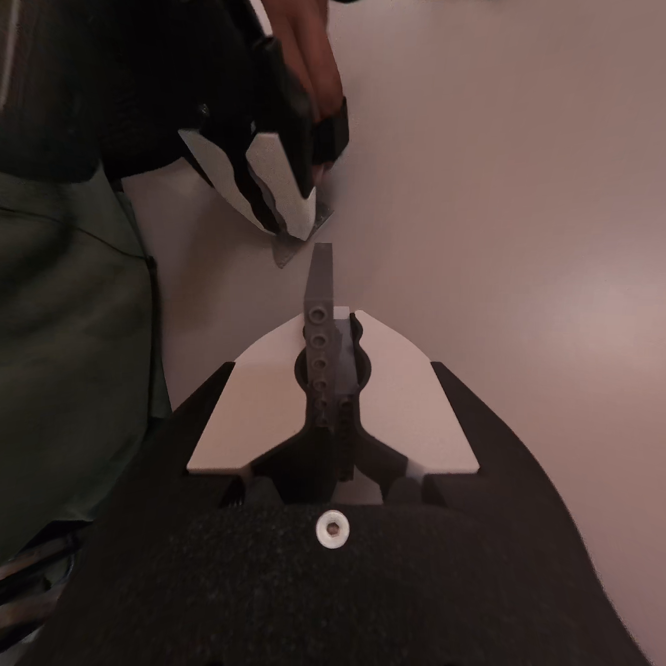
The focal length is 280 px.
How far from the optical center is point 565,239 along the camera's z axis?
0.17 metres

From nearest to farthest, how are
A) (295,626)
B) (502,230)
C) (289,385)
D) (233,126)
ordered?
(295,626), (289,385), (233,126), (502,230)

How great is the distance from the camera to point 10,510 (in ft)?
0.58

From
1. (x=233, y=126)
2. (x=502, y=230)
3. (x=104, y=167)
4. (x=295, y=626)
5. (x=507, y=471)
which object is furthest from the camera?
(x=104, y=167)

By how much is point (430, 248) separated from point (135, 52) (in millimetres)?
184

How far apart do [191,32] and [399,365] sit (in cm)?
14.7

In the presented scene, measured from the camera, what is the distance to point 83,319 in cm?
22.1

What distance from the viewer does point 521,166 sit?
0.608ft

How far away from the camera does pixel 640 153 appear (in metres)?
0.17

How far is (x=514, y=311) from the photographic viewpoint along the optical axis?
0.18m

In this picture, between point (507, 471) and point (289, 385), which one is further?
point (289, 385)

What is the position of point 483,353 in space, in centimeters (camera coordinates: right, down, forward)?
(9.7, 1.3, 18.1)

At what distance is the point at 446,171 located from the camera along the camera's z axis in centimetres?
20.1

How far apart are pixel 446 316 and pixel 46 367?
28.1 cm

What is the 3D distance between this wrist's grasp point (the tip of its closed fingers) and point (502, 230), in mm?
133

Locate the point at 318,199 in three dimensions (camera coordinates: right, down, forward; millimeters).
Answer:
(-12, -111, 234)

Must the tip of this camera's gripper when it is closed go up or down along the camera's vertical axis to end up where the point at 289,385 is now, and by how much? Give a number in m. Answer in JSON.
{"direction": "down", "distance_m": 0.024}

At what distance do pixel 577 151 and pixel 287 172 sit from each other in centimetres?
18.2

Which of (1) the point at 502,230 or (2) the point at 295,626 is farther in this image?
(1) the point at 502,230

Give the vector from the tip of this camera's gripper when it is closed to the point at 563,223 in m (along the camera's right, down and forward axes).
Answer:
(0.143, -0.060, 0.030)

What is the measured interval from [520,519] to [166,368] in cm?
29.2

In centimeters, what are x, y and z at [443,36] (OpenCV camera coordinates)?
(8.4, -22.6, 21.3)

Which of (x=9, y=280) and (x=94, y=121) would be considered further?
(x=9, y=280)

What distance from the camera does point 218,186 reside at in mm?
191

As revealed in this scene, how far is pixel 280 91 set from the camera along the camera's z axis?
12.0 centimetres

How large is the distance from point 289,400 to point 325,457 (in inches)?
5.18

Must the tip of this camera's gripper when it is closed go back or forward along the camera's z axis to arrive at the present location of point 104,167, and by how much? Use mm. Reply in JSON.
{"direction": "forward", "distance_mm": 171}
